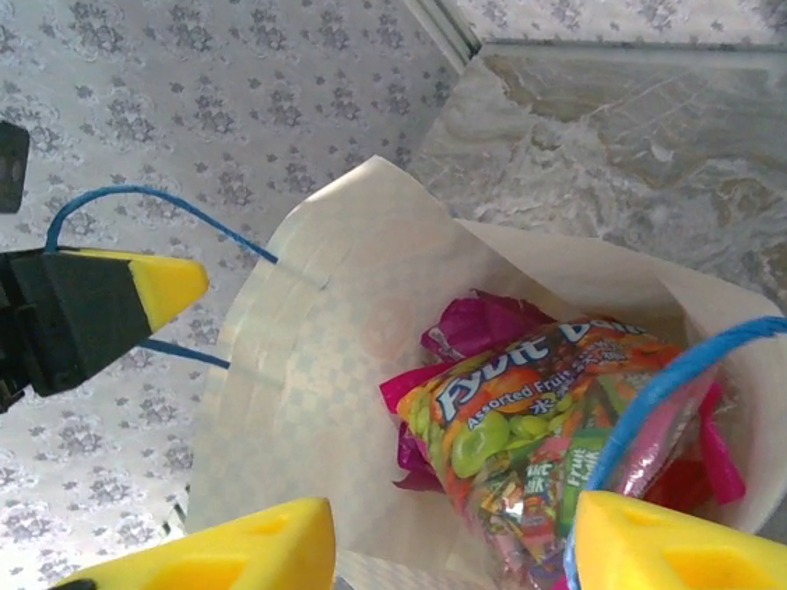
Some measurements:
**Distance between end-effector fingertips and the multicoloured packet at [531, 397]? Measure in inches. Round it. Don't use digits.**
nine inches

